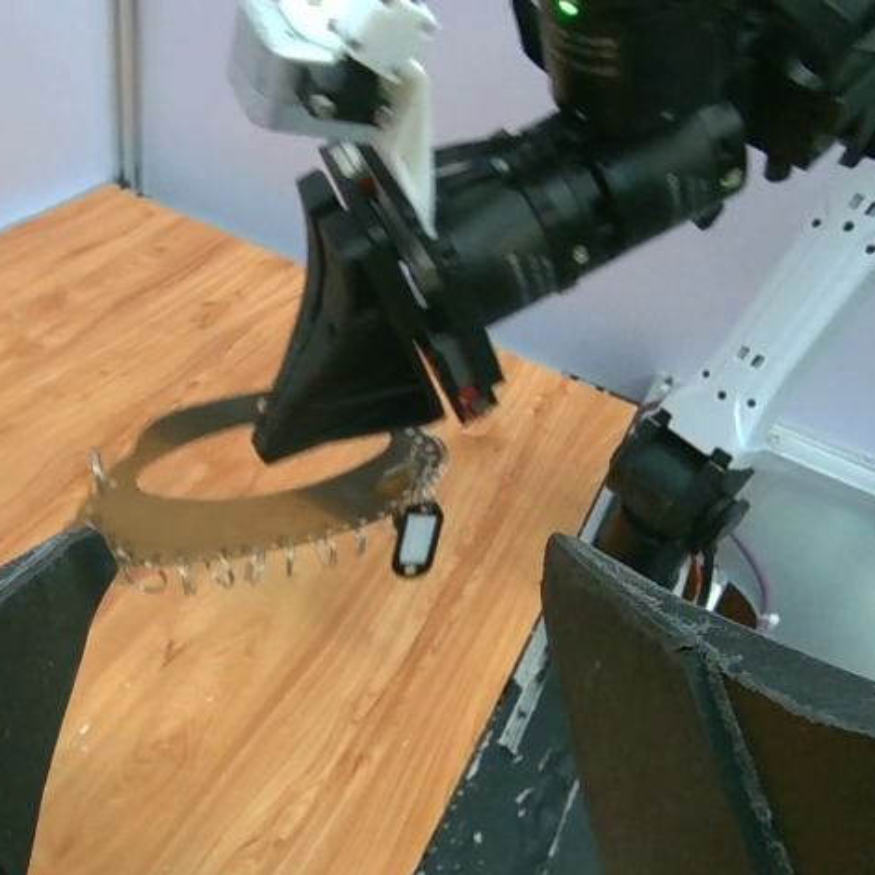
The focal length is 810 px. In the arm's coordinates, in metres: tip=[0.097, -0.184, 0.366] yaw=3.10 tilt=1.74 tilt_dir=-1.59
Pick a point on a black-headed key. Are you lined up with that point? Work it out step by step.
Black-headed key: at (417, 541)
Spot straight below the gripper: below the picture
Error right in the picture ≈ 0.065 m
Error up in the picture ≈ 0.159 m
Picture right, in the arm's axes = (cos(yaw), sin(yaw)) = (cos(3.10), sin(3.10)) = (-0.999, 0.042)
Picture up, in the arm's axes = (-sin(yaw), cos(yaw)) = (-0.042, -0.999)
Move = error right · picture right + error up · picture up = 0.065 · (-0.999, 0.042) + 0.159 · (-0.042, -0.999) = (-0.072, -0.156) m
Target = tip + move = (0.097, -0.184) + (-0.072, -0.156) = (0.025, -0.340) m
Length of the move = √((-0.072)² + (-0.156)²) = 0.172 m
Lined up (within 0.02 m)? 0.172 ≥ 0.02, so no
